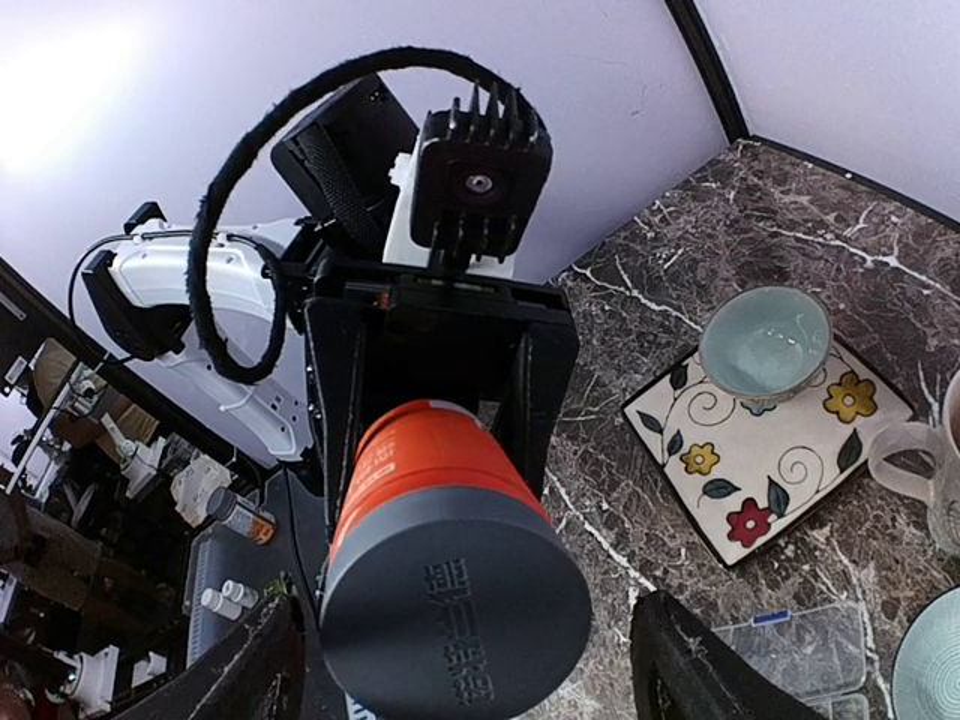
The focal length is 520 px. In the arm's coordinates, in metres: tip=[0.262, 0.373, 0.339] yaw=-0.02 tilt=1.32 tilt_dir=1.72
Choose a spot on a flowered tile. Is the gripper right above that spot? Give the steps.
Flowered tile: at (747, 471)
Going straight down, the gripper lands at: (467, 622)
Offset right in the image ≈ 0.070 m
Offset up in the image ≈ 0.183 m
Image right, in the arm's axes = (cos(yaw), sin(yaw)) = (cos(-0.02), sin(-0.02)) = (1.000, -0.020)
Image up, in the arm's axes = (-sin(yaw), cos(yaw)) = (0.020, 1.000)
Move = offset right × image right + offset up × image up = 0.070 × (1.000, -0.020) + 0.183 × (0.020, 1.000) = (0.074, 0.182) m
New position = tip + move = (0.262, 0.373) + (0.074, 0.182) = (0.336, 0.555) m
Distance to move = √(0.074² + 0.182²) = 0.196 m
Lined up (within 0.02 m)? 0.196 ≥ 0.02, so no
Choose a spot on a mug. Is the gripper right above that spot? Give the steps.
Mug: at (902, 441)
Going straight down, the gripper lands at: (467, 622)
Offset right in the image ≈ 0.163 m
Offset up in the image ≈ 0.096 m
Image right, in the arm's axes = (cos(yaw), sin(yaw)) = (cos(-0.02), sin(-0.02)) = (1.000, -0.020)
Image up, in the arm's axes = (-sin(yaw), cos(yaw)) = (0.020, 1.000)
Move = offset right × image right + offset up × image up = 0.163 × (1.000, -0.020) + 0.096 × (0.020, 1.000) = (0.165, 0.093) m
New position = tip + move = (0.262, 0.373) + (0.165, 0.093) = (0.427, 0.466) m
Distance to move = √(0.165² + 0.093²) = 0.189 m
Lined up (within 0.02 m)? 0.189 ≥ 0.02, so no
